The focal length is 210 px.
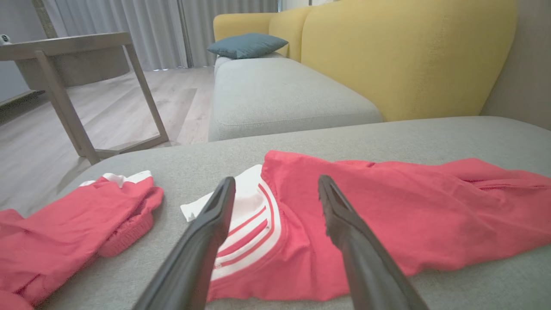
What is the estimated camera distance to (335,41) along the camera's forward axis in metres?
1.01

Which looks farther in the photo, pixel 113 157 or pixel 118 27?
pixel 118 27

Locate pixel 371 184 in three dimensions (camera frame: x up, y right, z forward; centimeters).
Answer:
(-2.1, 10.1, 22.1)

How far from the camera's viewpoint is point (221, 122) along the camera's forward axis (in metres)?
0.62

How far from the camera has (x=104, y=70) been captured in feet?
2.54

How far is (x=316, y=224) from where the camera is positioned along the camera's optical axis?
0.721 feet

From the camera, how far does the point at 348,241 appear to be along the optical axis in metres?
0.07

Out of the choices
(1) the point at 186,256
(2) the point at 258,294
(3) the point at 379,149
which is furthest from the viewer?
(3) the point at 379,149

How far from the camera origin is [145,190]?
0.836 ft

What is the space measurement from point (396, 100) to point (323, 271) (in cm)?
67.4

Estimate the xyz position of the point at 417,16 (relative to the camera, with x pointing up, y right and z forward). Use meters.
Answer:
(0.414, 0.396, 0.566)

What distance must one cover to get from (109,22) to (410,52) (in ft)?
12.75

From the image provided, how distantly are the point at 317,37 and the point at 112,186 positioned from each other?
130.1 centimetres

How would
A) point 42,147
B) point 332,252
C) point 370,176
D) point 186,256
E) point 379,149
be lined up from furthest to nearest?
point 42,147, point 379,149, point 370,176, point 332,252, point 186,256

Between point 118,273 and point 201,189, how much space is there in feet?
0.43

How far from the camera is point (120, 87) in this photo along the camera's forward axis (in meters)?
2.40

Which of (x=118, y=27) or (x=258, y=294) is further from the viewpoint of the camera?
(x=118, y=27)

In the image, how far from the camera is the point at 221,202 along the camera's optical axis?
3.44 inches

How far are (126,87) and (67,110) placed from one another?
208.5 cm

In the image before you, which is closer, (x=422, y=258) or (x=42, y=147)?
(x=422, y=258)

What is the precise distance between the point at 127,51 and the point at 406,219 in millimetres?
1244

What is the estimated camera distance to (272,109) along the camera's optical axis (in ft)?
2.10

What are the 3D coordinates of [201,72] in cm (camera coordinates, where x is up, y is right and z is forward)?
(131.5, -105.4, 297.6)
